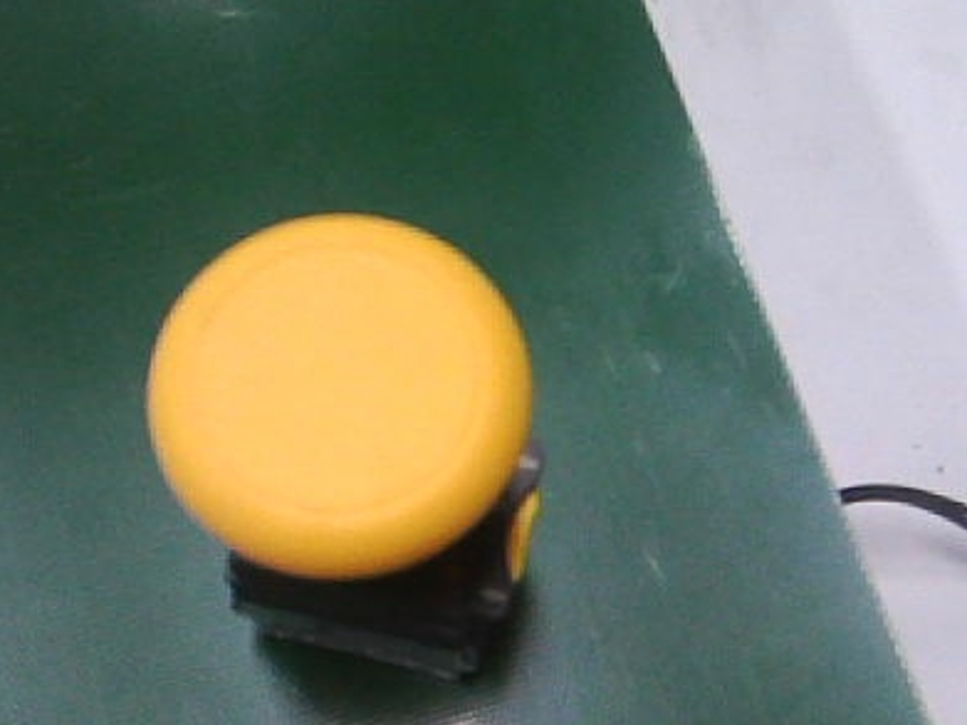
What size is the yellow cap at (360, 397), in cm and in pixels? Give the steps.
Actual size: about 3.8 cm
Edge pixels: (149, 397), (530, 397)
Size in the image = 530 - 149 = 381 px
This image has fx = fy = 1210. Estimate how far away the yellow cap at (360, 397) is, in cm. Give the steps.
Distance = focal length * actual size / size in the image = 1210 * 3.8 / 381 = 12.1 cm
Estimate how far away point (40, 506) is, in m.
0.193
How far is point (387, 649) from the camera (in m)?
0.171
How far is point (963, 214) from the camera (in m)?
0.286
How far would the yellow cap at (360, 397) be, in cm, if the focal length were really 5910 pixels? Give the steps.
Distance = focal length * actual size / size in the image = 5910 * 3.8 / 381 = 58.9 cm
